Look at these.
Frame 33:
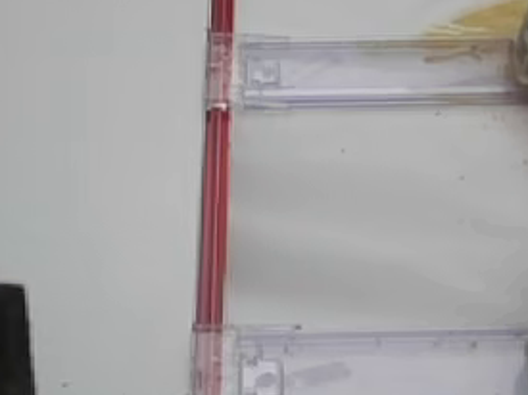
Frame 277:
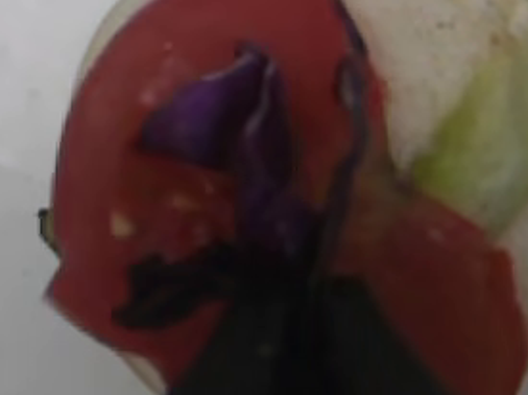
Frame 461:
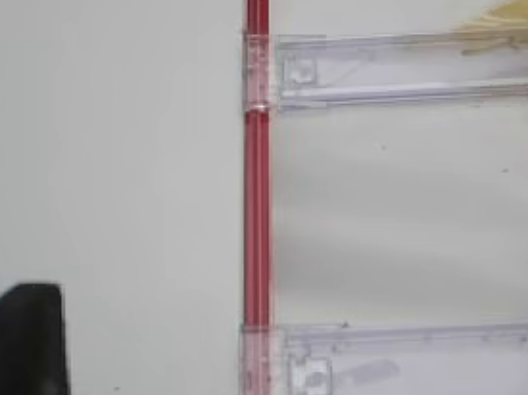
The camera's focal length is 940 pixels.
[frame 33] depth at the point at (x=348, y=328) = 34.6 cm.
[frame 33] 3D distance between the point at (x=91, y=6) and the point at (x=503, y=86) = 18.8 cm.
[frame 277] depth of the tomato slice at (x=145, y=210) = 14.3 cm.
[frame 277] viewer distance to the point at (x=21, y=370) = 18.4 cm.
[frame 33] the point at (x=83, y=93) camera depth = 40.2 cm.
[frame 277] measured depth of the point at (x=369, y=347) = 9.7 cm.
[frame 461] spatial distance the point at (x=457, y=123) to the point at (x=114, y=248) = 14.7 cm.
